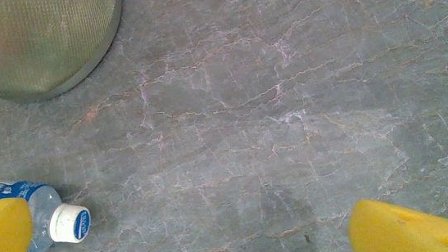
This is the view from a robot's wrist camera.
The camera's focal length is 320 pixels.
Would turning the camera left reduce the error in centring the bottle at pixel <59, 222>? -> Yes.
If one arm comes in from the left edge of the photo and another from the right, which arm is nearer to the bottle at pixel <59, 222>, left or right? -> Left.
